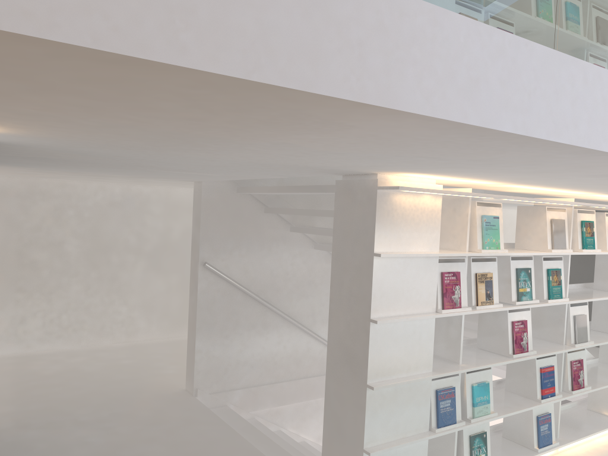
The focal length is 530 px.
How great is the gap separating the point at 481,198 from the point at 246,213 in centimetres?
222

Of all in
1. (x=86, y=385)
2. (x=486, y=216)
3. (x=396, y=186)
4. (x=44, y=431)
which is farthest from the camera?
(x=86, y=385)

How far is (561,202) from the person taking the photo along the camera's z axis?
3.23 metres

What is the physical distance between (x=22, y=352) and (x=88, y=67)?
219 inches

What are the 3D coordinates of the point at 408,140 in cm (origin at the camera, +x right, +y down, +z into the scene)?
(28, -24, 142)

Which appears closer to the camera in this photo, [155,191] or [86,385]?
[86,385]

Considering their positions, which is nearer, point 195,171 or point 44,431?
point 195,171

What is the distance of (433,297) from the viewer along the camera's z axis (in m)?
2.86

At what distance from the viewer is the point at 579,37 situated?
155cm

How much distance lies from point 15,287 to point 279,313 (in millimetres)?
2800

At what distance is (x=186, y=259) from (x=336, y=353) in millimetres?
3942

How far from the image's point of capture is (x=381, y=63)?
988 millimetres

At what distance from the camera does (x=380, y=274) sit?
2637mm

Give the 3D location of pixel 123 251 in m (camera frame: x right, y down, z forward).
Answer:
(-2.05, 0.27, 6.00)

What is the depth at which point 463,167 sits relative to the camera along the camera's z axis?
2092 millimetres

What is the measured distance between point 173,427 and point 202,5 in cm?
362

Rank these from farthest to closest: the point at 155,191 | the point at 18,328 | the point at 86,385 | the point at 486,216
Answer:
the point at 155,191, the point at 18,328, the point at 86,385, the point at 486,216

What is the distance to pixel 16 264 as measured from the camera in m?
5.41

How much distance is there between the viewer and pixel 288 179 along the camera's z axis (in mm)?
4856

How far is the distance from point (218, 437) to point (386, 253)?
2003 mm

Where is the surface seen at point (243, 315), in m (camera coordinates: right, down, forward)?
(-0.54, 0.78, 4.71)

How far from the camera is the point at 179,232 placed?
6354mm

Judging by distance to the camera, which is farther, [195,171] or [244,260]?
[244,260]
